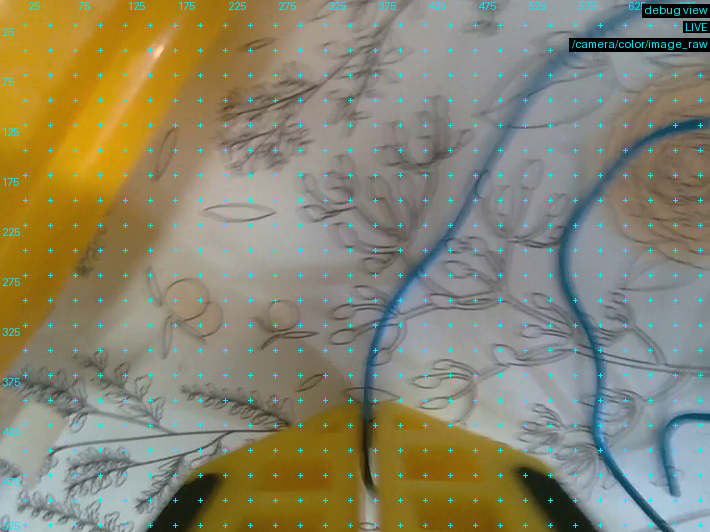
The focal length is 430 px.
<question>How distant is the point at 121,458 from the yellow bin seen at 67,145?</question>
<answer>Approx. 6.8 centimeters</answer>
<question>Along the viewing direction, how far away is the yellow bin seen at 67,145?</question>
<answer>Approx. 8.2 centimeters</answer>
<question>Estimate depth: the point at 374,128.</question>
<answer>Approx. 8.5 centimeters</answer>
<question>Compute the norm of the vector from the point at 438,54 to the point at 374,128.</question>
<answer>Approx. 1.8 centimeters</answer>
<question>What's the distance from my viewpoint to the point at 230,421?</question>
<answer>Approx. 9.5 centimeters</answer>
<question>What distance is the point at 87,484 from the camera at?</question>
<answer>Approx. 9.7 centimeters</answer>
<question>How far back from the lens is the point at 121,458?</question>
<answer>Approx. 9.6 centimeters</answer>
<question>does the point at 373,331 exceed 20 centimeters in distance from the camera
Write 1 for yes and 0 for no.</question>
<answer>0</answer>
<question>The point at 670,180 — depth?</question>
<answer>Approx. 8.6 centimeters</answer>
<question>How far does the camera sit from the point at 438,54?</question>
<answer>Approx. 8.3 centimeters</answer>
